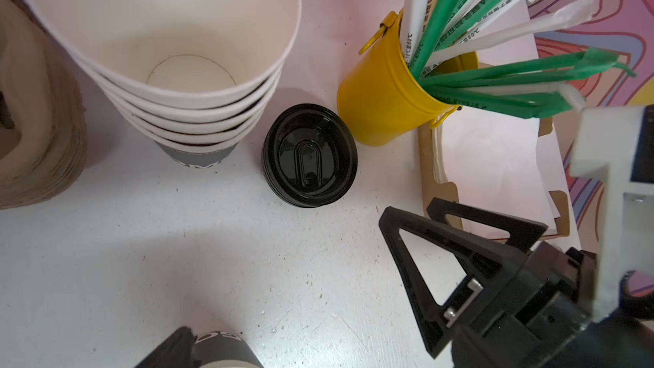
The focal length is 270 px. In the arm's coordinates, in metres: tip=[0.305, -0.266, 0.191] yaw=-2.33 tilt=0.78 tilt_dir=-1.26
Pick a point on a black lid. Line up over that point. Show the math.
Black lid: pixel (308, 151)
Spot straight below the gripper: (241, 283)
Gap right in the picture ≈ 0.052 m
Gap up in the picture ≈ 0.117 m
Picture right, in the arm's axes = (cos(yaw), sin(yaw)) = (cos(-2.33), sin(-2.33)) = (-0.688, -0.725)
Picture up, in the arm's axes = (-sin(yaw), cos(yaw)) = (0.725, -0.688)
Move = gap right × picture right + gap up × picture up = 0.052 × (-0.688, -0.725) + 0.117 × (0.725, -0.688) = (0.049, -0.118) m
New position = tip + move = (0.305, -0.266) + (0.049, -0.118) = (0.354, -0.384) m
Length of the move = √(0.049² + (-0.118)²) = 0.128 m
Lined up before the move (within 0.02 m)? 0.128 ≥ 0.02, so no
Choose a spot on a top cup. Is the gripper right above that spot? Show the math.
Top cup: pixel (182, 25)
Spot straight below the gripper: (241, 283)
Gap right in the picture ≈ -0.059 m
Gap up in the picture ≈ 0.154 m
Picture right, in the arm's axes = (cos(yaw), sin(yaw)) = (cos(-2.33), sin(-2.33)) = (-0.688, -0.725)
Picture up, in the arm's axes = (-sin(yaw), cos(yaw)) = (0.725, -0.688)
Move = gap right × picture right + gap up × picture up = -0.059 × (-0.688, -0.725) + 0.154 × (0.725, -0.688) = (0.152, -0.063) m
New position = tip + move = (0.305, -0.266) + (0.152, -0.063) = (0.457, -0.329) m
Length of the move = √(0.152² + (-0.063)²) = 0.165 m
Lined up (within 0.02 m)? 0.165 ≥ 0.02, so no
